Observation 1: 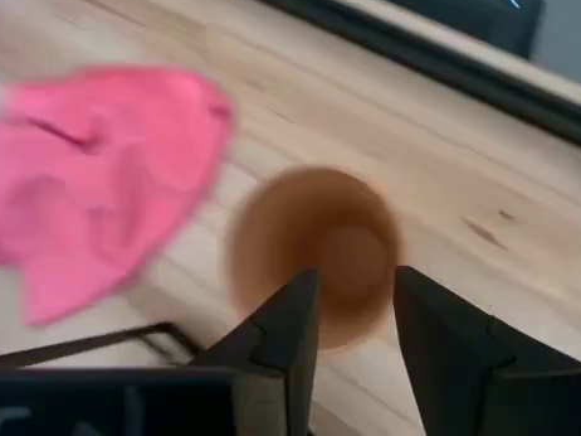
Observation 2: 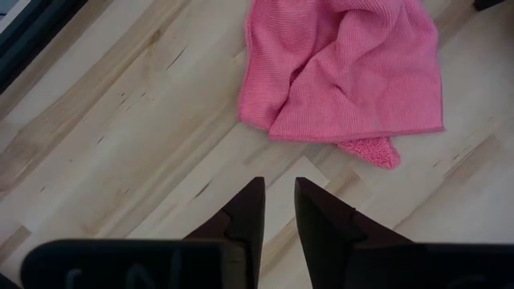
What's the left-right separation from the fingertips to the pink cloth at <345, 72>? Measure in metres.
right 0.068 metres
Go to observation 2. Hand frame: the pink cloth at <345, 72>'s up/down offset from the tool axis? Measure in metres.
up 0.039 metres
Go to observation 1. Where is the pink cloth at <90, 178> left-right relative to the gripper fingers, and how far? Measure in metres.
left 0.204 metres
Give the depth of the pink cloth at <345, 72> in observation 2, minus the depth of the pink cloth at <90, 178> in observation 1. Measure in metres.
-0.100 metres
